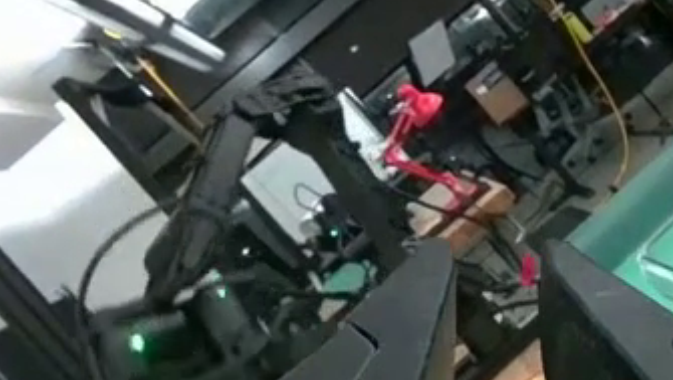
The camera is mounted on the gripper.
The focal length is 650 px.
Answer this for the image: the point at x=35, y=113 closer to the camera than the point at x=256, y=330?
Nope
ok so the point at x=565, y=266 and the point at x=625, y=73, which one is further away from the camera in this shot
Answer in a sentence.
Of the point at x=565, y=266 and the point at x=625, y=73, the camera is farther from the point at x=625, y=73.
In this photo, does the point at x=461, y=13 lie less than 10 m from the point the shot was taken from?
Yep
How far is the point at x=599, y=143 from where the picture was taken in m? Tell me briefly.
The depth at the point at x=599, y=143 is 4.29 m.
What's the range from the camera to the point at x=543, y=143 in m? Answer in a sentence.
From where the picture was taken, the point at x=543, y=143 is about 4.18 m away.
